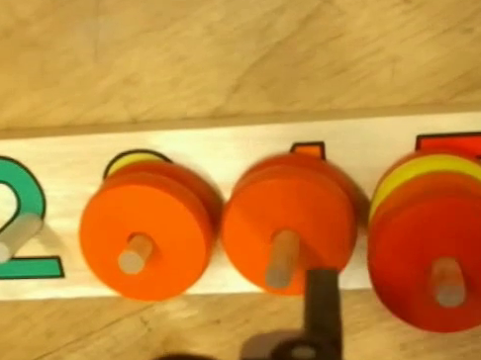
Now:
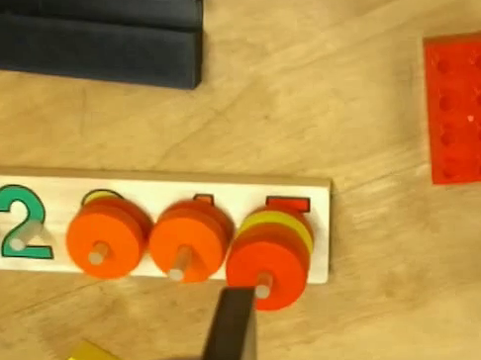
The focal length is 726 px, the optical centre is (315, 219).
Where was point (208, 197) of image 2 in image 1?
[315, 147]
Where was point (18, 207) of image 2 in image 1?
[1, 194]
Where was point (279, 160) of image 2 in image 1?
[430, 76]
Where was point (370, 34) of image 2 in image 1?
out of view
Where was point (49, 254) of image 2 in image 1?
[58, 270]
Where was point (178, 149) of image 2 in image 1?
[257, 74]
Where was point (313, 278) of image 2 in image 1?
out of view
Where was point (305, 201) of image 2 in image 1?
out of view
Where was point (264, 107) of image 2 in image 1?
out of view
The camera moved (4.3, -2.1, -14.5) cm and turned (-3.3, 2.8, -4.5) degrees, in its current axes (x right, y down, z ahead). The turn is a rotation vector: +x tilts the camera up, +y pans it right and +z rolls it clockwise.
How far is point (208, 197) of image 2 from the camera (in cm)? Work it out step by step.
Match in image 1: (315, 147)
Lens distortion: small
With the camera's turn undone = (315, 147) rotated by (3.3, -2.8, 4.5) degrees = (287, 103)
Disparity in y = 103 − 197 = -94 px
Pixels from centre = 103 − 219 = -116 px
Depth = (focal length × move down − pixels from centre × move ahead) ÷ disparity = (726 × (-2.1) − (-116) × (-14.5)) ÷ (-94) = (-1524.6 − 1682) ÷ (-94) = -3206.6 ÷ (-94) = 34.1 cm
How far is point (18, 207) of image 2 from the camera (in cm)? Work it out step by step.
Match in image 1: (1, 194)
Lens distortion: small
With the camera's turn undone = (1, 194) rotated by (3.3, -2.8, 4.5) degrees = (-39, 124)
Disparity in y = 124 − 207 = -83 px
Pixels from centre = 124 − 219 = -95 px
Depth = (focal length × move down − pixels from centre × move ahead) ÷ disparity = (726 × (-2.1) − (-95) × (-14.5)) ÷ (-83) = (-1524.6 − 1377.5) ÷ (-83) = -2902.1 ÷ (-83) = 35.0 cm
